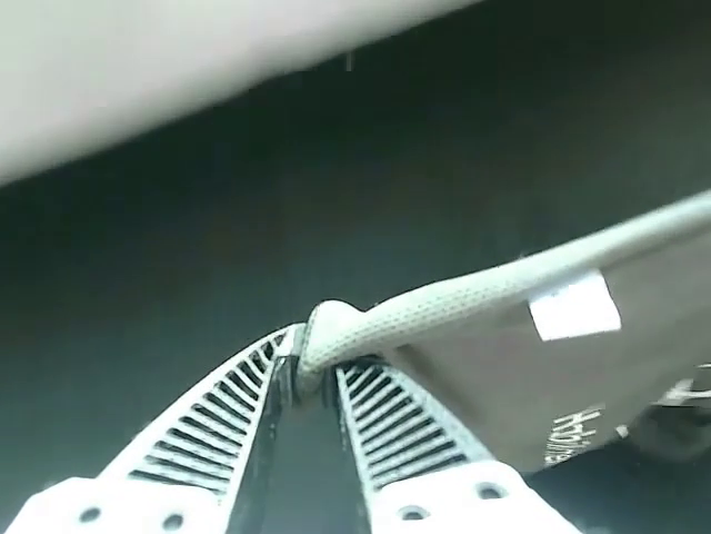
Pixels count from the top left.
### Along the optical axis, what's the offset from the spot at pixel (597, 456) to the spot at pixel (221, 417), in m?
-0.229

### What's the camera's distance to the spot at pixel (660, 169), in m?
0.407

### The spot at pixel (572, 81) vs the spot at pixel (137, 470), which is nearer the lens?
spot at pixel (137, 470)

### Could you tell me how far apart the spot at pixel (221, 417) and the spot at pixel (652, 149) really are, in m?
0.441

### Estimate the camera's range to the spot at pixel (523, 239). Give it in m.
0.420

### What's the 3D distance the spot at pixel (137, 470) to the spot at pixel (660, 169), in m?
0.443

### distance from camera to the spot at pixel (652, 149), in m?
0.419

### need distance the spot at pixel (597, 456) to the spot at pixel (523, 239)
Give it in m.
0.173

